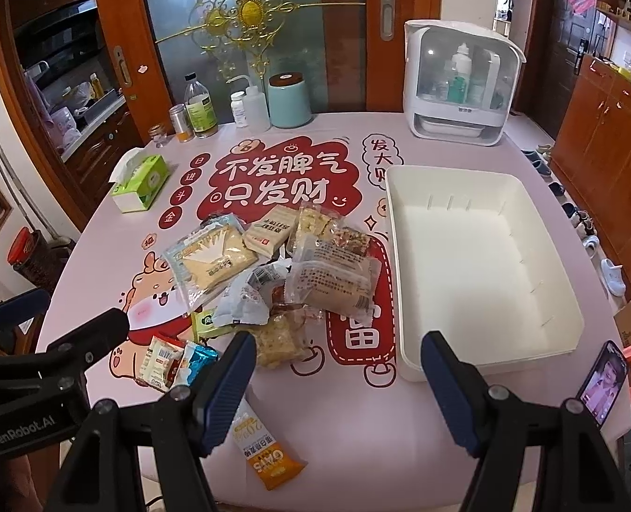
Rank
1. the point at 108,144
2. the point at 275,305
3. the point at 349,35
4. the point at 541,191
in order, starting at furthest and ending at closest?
the point at 108,144, the point at 349,35, the point at 541,191, the point at 275,305

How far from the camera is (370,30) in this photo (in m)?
0.57

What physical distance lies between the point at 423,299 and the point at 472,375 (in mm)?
314

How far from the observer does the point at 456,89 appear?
524mm

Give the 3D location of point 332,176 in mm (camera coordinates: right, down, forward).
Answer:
(32, -160, 563)

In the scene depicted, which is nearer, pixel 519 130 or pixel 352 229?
pixel 352 229

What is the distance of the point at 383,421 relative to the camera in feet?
0.95

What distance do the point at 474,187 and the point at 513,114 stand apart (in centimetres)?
302.2

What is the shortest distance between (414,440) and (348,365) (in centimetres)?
12.8

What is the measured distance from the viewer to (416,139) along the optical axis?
0.63 m

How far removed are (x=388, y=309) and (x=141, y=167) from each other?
61.4cm

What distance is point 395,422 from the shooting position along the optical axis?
0.29 meters

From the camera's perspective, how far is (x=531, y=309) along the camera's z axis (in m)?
0.34

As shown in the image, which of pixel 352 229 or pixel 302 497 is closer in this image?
pixel 302 497

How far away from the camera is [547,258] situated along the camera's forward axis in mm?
313

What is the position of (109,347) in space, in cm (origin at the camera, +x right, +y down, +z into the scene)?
(-10.2, 4.4, 10.8)

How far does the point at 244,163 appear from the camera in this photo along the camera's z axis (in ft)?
2.06
